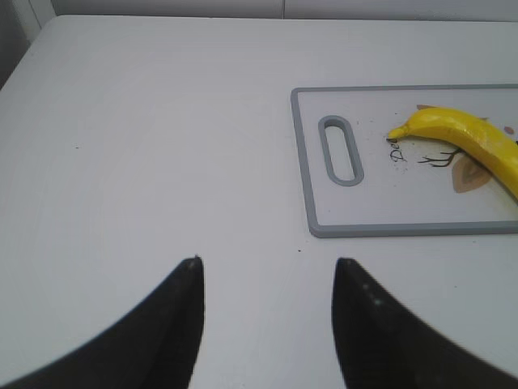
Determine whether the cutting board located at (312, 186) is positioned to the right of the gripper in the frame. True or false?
true
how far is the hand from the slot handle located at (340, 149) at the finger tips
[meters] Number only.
0.364
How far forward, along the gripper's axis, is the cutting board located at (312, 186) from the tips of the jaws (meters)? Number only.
0.295
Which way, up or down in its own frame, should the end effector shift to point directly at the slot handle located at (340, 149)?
down
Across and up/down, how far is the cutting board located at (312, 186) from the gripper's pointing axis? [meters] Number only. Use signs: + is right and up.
[0.050, -0.080]
